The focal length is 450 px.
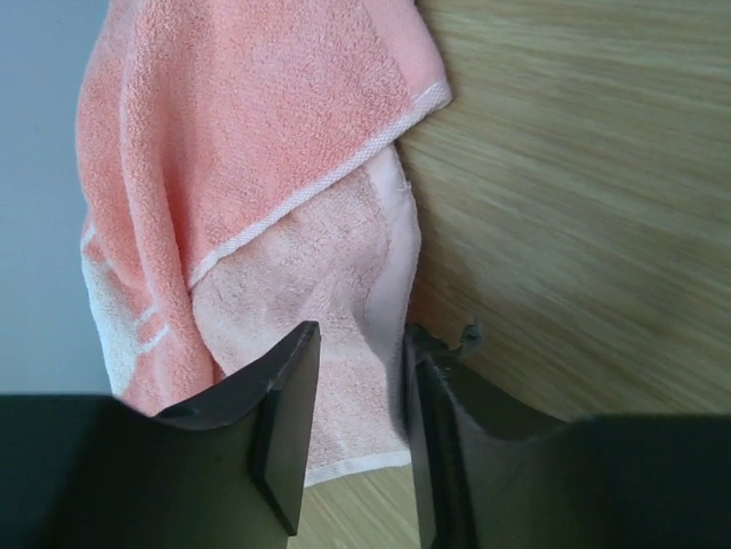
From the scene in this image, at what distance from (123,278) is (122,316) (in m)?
0.024

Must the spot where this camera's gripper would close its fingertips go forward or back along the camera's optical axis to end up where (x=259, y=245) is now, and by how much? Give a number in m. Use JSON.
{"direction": "forward", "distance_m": 0.047}

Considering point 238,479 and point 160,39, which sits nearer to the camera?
point 238,479

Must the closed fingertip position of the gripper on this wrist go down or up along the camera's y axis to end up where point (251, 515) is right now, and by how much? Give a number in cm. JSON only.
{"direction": "down", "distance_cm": 2.1}

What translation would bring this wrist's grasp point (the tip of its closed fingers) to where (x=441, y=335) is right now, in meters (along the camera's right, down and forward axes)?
(0.028, 0.003, 0.004)

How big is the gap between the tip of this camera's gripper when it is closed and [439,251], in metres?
0.037

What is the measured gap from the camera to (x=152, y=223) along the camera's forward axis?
0.658 ft

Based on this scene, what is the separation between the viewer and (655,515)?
0.029 metres

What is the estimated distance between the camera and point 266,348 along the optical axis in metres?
0.199

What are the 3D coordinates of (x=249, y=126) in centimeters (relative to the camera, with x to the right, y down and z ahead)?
(-4.8, -6.0, 18.2)

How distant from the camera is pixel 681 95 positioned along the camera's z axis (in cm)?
9.9

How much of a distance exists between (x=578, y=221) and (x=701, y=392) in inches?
1.92

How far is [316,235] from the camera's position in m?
0.182

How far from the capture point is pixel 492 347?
0.139 meters

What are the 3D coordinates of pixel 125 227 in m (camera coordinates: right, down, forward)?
(-0.131, -0.025, 0.241)

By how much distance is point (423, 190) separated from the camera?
0.501 feet

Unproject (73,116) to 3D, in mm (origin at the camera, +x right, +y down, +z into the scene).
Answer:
(-250, -134, 376)

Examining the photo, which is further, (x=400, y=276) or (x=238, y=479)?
(x=400, y=276)

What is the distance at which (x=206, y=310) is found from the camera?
0.215 m

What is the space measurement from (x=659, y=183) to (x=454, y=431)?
0.259ft

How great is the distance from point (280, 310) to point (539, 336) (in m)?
0.107

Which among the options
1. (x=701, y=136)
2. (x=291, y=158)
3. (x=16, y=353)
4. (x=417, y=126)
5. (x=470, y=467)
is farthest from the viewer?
(x=16, y=353)

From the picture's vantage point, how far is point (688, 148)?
0.099 m

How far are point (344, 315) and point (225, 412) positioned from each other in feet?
0.298

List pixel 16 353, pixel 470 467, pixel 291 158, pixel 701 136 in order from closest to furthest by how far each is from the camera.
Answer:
pixel 470 467
pixel 701 136
pixel 291 158
pixel 16 353

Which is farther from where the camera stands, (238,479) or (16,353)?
(16,353)

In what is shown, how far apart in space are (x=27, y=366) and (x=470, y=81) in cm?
52.5
